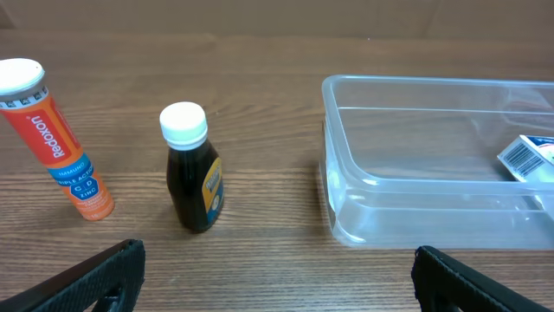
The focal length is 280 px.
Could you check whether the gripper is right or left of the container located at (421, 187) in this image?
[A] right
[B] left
B
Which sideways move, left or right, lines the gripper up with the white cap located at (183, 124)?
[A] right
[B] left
B
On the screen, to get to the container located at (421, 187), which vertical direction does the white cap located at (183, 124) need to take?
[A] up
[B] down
B
